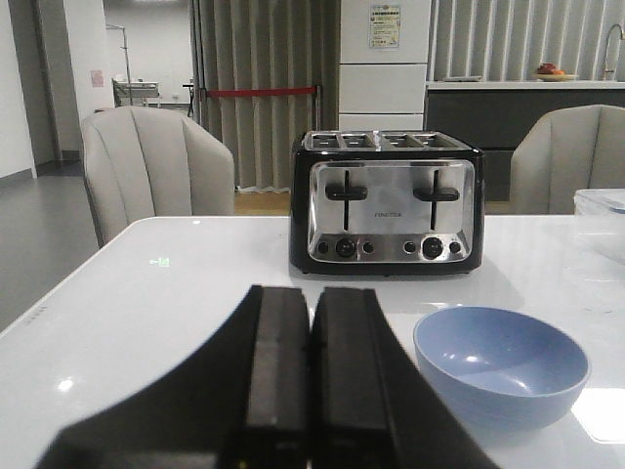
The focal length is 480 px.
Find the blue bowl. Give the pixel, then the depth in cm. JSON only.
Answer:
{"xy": [501, 365], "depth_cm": 44.1}

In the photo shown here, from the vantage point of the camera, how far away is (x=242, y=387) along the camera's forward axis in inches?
3.03

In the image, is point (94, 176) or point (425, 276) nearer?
point (425, 276)

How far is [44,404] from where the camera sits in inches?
16.09

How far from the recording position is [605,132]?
5.127ft

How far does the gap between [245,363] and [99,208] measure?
1487 mm

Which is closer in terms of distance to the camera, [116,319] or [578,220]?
[116,319]

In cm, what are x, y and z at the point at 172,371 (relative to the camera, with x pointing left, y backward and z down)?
(2.3, -7.9, 2.6)

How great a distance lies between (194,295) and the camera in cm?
60.6

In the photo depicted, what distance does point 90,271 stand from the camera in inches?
26.92

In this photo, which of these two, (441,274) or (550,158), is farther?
(550,158)

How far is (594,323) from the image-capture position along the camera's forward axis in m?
0.537

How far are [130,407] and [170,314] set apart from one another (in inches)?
20.35

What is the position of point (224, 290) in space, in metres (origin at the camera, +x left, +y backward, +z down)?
(0.115, -0.618, 0.100)

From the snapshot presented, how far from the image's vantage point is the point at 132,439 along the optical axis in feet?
0.205

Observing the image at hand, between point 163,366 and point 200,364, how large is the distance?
41.5cm

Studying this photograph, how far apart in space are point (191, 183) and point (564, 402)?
142.3 centimetres

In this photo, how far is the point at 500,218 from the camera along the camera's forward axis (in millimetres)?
907
